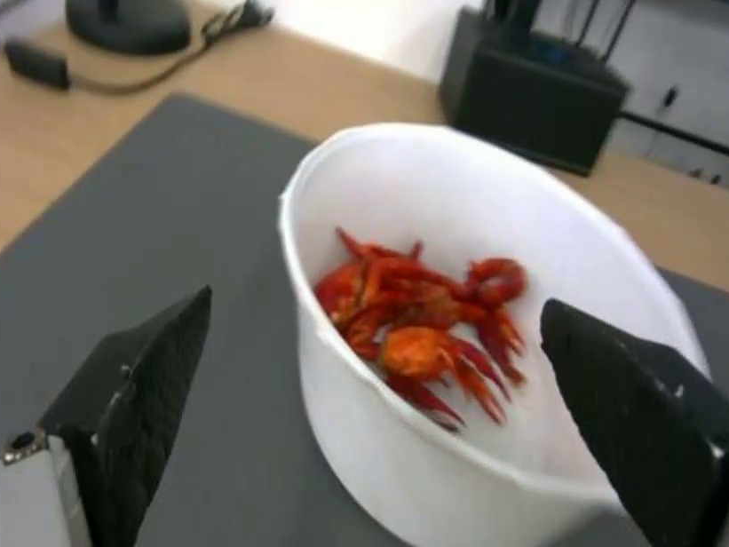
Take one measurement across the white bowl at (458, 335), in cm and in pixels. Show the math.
Actual size ~ 22.9 cm
Edges: (353, 496), (560, 182)
Size in the image = sqrt((560 - 353)**2 + (496 - 182)**2) = 376 px
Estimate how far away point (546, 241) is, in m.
0.318
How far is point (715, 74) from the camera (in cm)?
255.9
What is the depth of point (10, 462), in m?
0.073
